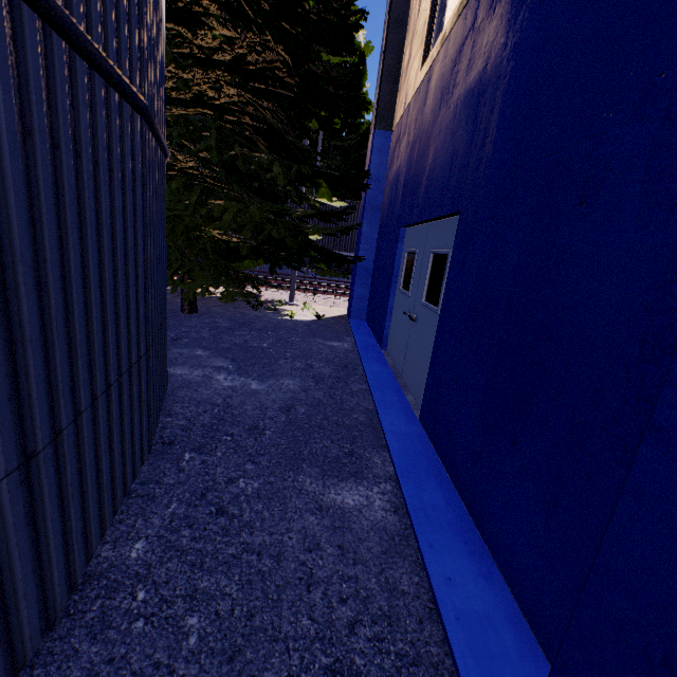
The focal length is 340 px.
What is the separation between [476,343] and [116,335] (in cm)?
275

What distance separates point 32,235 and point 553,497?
2780mm

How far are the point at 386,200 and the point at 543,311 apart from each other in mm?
7224

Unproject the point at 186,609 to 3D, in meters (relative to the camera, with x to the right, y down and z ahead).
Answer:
(-0.83, 1.49, 1.85)

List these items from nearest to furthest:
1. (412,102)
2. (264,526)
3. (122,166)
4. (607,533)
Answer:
1. (607,533)
2. (122,166)
3. (264,526)
4. (412,102)

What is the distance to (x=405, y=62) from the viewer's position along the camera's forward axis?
26.0 ft

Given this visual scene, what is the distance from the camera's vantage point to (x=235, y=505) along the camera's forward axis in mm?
2617

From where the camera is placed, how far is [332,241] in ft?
54.1

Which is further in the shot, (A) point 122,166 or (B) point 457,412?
(B) point 457,412

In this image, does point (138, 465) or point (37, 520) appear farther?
point (138, 465)

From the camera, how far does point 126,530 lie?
2285 millimetres

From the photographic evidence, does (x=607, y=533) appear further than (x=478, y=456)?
No

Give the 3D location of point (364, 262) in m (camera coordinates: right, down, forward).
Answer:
(0.74, -2.15, 9.62)

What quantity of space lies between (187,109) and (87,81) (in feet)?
14.9

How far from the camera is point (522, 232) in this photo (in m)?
2.44

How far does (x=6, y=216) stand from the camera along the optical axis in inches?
48.3

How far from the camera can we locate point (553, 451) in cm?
190

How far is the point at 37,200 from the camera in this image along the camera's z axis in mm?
1378

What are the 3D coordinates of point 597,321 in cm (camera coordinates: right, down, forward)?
(130, -9, 170)

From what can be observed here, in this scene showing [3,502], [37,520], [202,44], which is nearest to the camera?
[3,502]

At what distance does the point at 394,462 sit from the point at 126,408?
2.37m

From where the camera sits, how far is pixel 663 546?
0.82 meters

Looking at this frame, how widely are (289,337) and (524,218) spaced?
5584 millimetres
